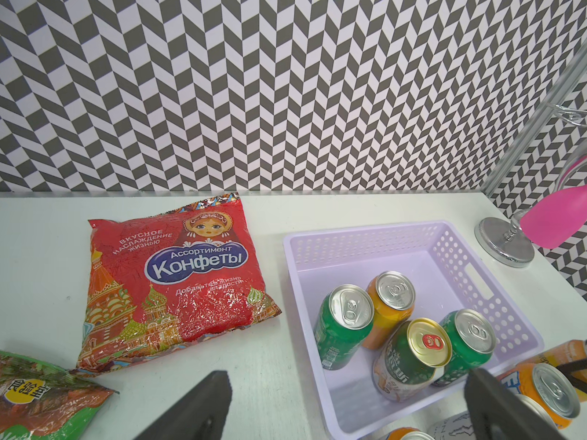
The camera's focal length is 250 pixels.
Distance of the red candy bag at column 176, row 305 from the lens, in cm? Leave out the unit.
32.9
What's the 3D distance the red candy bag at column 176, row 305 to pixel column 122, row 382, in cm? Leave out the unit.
9.4
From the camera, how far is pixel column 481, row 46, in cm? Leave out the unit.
47.0
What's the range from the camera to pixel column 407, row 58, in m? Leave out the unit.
0.465
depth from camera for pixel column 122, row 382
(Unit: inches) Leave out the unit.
12.3
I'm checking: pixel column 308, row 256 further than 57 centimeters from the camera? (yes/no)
no
